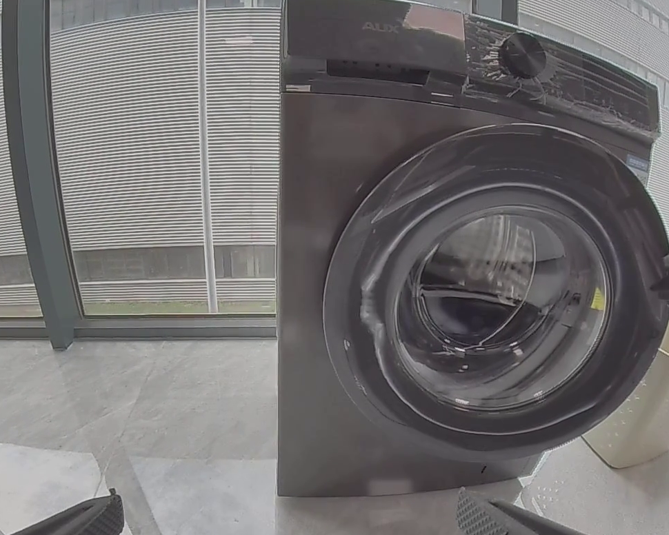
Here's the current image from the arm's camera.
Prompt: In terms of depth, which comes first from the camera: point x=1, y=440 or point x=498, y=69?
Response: Point x=498, y=69

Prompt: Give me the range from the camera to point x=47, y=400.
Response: 77.9 centimetres

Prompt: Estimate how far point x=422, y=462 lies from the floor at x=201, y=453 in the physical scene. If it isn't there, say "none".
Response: 48.9 centimetres

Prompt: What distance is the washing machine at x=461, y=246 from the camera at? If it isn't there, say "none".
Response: 49.7 centimetres

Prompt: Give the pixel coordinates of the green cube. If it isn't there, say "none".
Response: none

